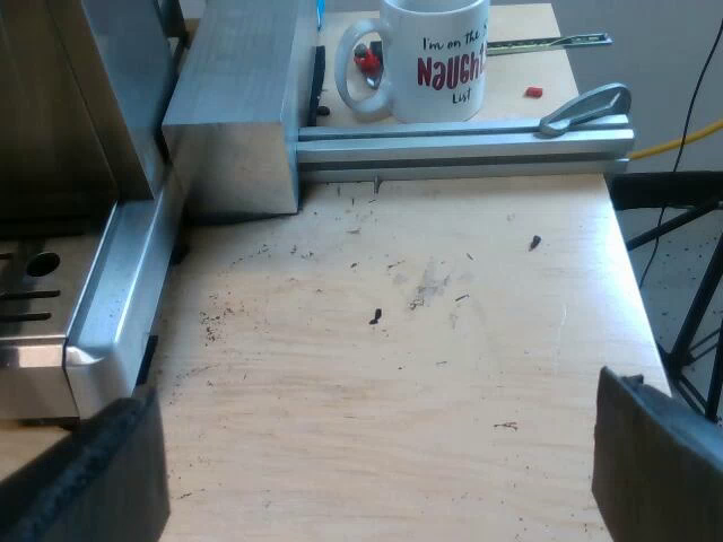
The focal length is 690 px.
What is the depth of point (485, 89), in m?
0.581
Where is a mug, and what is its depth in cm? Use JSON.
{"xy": [433, 38], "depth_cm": 48.8}
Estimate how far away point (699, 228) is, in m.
1.583
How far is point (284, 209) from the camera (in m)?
0.484
